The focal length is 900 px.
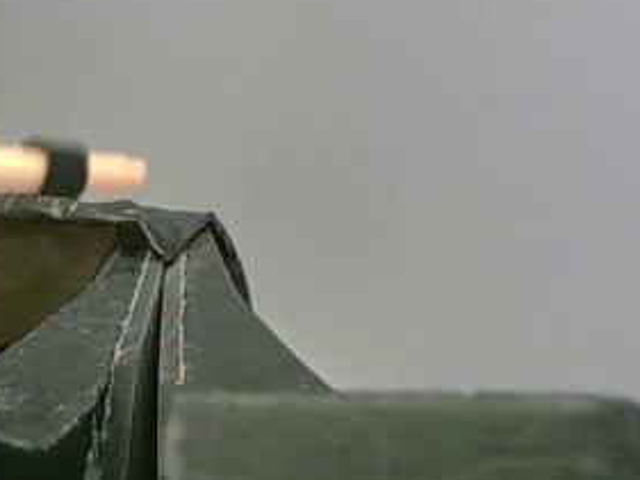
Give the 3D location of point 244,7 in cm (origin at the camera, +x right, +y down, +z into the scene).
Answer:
(-6.4, -19.9, 75.1)

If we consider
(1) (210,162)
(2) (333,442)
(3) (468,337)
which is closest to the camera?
(2) (333,442)

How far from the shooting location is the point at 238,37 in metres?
0.77

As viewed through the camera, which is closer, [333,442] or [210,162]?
[333,442]

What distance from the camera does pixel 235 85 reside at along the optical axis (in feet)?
2.59

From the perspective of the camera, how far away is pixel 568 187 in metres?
0.66

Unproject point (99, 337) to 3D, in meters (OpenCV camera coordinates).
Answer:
(-0.023, 0.010, 0.091)

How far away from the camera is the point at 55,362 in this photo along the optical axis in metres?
0.09

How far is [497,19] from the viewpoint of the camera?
0.64 metres

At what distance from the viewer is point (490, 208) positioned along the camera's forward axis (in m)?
0.70

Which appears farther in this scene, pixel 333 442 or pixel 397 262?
pixel 397 262

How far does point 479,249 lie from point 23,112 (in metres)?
0.53

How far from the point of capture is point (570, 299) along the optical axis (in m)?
0.70

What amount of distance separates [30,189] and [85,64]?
28.5cm

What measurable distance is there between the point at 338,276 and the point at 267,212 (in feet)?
0.28

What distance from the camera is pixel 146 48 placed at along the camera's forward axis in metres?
0.83

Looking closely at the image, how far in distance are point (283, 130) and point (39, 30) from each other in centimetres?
31.1

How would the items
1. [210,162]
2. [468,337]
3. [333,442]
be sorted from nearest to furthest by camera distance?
1. [333,442]
2. [468,337]
3. [210,162]

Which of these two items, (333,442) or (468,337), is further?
(468,337)

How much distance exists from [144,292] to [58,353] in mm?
21

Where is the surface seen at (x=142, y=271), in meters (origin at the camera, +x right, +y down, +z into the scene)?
(-0.023, 0.004, 0.114)

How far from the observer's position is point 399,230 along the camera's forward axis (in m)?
0.76

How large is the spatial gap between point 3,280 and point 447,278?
2.037 feet
